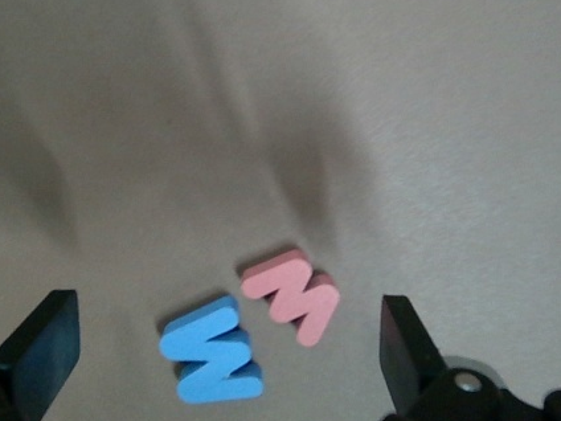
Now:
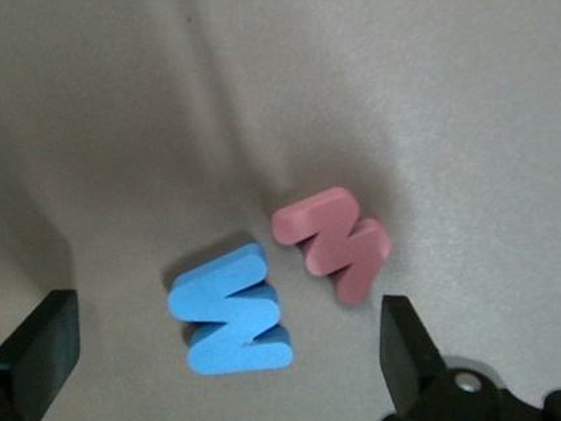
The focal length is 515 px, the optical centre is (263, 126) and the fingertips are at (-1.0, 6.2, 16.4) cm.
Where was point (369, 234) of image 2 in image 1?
[321, 288]
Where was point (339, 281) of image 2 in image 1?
[298, 327]
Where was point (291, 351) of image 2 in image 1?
[262, 383]
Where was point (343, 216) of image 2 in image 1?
[299, 274]
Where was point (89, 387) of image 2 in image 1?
[95, 411]
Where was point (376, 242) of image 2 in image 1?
[327, 295]
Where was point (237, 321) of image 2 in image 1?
[217, 359]
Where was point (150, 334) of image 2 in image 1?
[146, 370]
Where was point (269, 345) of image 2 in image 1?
[244, 379]
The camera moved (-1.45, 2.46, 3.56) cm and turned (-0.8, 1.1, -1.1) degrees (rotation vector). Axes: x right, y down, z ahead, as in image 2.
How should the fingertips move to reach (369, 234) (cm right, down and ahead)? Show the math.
Match in image 1: (321, 288)
Lens distortion: small
With the camera's turn undone = (321, 288) rotated by (0.8, -1.1, 1.1) degrees = (308, 281)
Disparity in x = 308 - 369 = -61 px
Pixels from centre = 308 - 263 = 45 px
Depth = (focal length * move right - pixels from centre * move ahead) / disparity = (515 * (-1.45) - 45 * 3.56) / (-61) = (-746.75 - 160.2) / (-61) = -906.95 / (-61) = 14.9 cm
Right of the camera = (x - centre x) * depth / focal length = (369 - 263) * 14.9 / 515 = 3.1 cm
Down from the camera = (y - centre y) * depth / focal length = (234 - 126) * 14.9 / 515 = 3.1 cm
Offset = (right, down, depth) - fingertips = (3.1, 3.1, 14.9) - (-1.0, 6.2, 16.4) = (4.1, -3.1, -1.5) cm
Between the fingers? no
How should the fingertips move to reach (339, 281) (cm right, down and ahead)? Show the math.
Match in image 1: (298, 327)
Lens distortion: small
With the camera's turn undone = (298, 327) rotated by (0.8, -1.1, 1.1) degrees = (284, 319)
Disparity in x = 284 - 339 = -55 px
Pixels from centre = 284 - 263 = 21 px
Depth = (focal length * move right - pixels from centre * move ahead) / disparity = (515 * (-1.45) - 21 * 3.56) / (-55) = (-746.75 - 74.76) / (-55) = -821.51 / (-55) = 14.9 cm
Right of the camera = (x - centre x) * depth / focal length = (339 - 263) * 14.9 / 515 = 2.2 cm
Down from the camera = (y - centre y) * depth / focal length = (281 - 126) * 14.9 / 515 = 4.5 cm
Offset = (right, down, depth) - fingertips = (2.2, 4.5, 14.9) - (-1.0, 6.2, 16.4) = (3.2, -1.7, -1.5) cm
Between the fingers? maybe
